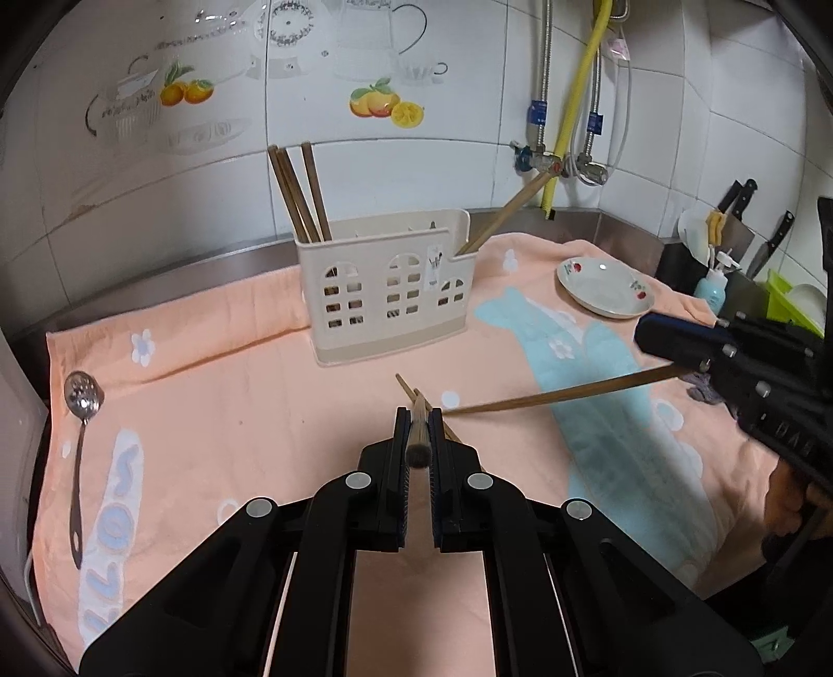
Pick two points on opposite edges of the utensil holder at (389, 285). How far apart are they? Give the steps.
Actual size: about 15.2 cm
Edge pixels: (380, 215), (402, 349)
Size in pixels = sqrt((402 - 380)^2 + (349 - 215)^2) = 136 px
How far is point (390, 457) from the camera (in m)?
0.091
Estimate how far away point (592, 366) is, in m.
0.360
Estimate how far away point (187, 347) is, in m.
0.312
